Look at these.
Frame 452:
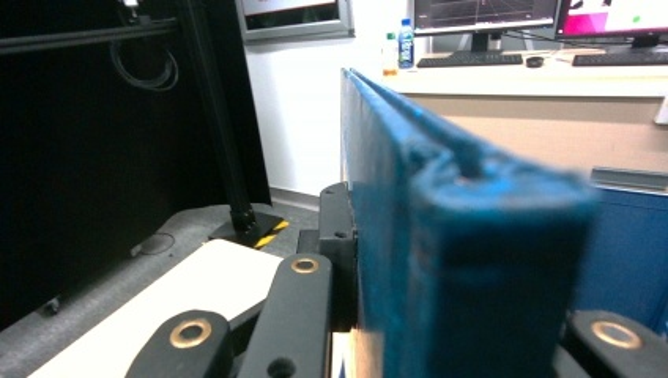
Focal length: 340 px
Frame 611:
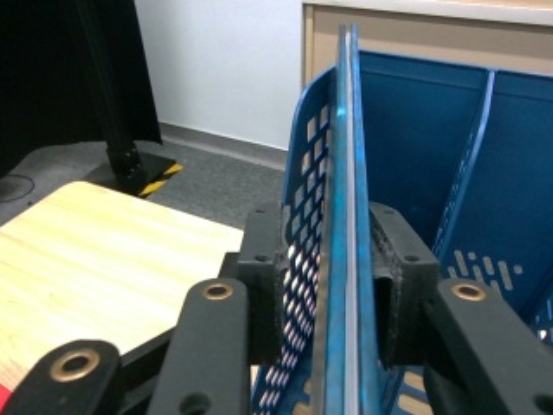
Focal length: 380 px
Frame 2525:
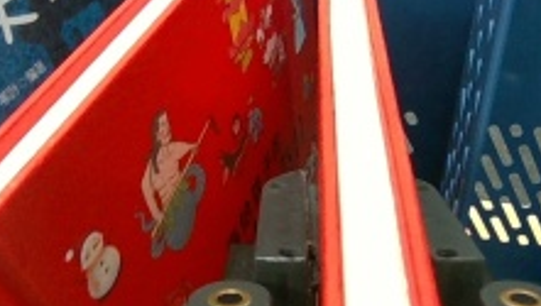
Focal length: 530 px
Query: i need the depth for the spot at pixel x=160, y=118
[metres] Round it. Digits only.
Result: 0.1
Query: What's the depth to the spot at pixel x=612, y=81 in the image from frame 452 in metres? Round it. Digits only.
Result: 1.1
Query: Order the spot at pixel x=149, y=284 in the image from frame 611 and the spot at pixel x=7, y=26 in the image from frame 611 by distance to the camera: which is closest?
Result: spot at pixel x=149, y=284 in the image from frame 611
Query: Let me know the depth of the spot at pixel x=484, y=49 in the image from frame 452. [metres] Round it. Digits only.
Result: 1.7
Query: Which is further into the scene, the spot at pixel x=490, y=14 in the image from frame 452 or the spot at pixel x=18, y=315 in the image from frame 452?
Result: spot at pixel x=490, y=14 in the image from frame 452
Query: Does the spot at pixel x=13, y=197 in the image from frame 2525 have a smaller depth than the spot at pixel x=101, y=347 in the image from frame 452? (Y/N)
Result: Y
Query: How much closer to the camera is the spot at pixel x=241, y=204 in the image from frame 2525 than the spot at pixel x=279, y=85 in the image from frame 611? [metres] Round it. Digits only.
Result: 1.3
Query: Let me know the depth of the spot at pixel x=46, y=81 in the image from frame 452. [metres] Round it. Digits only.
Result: 1.2
